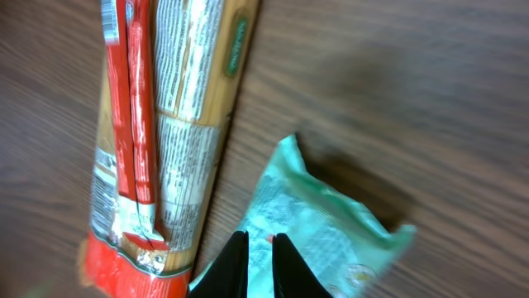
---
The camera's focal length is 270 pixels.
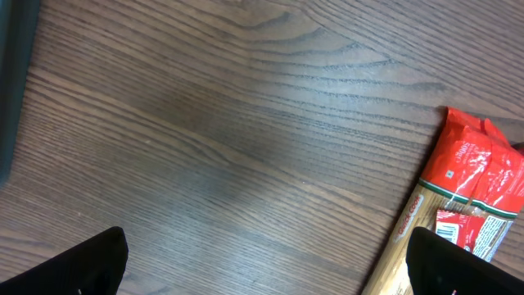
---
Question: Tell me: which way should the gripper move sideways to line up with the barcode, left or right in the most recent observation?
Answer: right

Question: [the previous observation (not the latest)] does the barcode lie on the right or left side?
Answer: left

